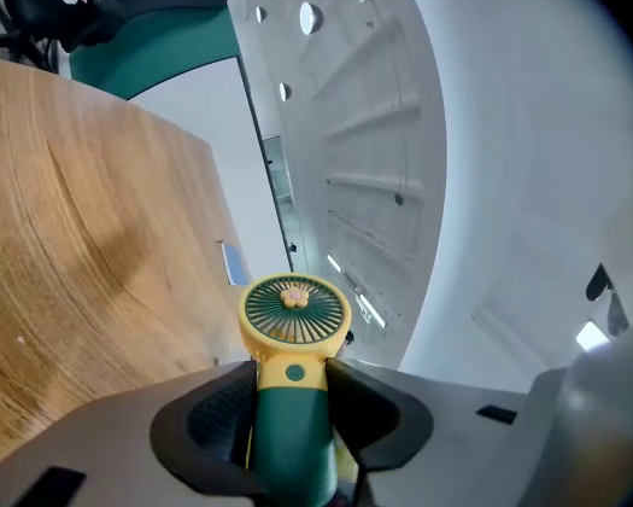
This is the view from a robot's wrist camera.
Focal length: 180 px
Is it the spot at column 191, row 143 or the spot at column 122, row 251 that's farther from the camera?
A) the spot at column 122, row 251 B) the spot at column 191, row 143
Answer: B
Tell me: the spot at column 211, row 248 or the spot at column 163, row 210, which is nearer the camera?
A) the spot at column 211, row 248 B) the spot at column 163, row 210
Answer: B
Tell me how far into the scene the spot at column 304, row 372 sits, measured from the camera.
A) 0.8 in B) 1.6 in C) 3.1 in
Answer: C
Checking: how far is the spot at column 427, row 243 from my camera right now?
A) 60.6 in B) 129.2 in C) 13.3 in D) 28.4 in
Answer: A
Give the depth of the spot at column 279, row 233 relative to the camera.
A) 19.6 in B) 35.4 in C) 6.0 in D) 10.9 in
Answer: B
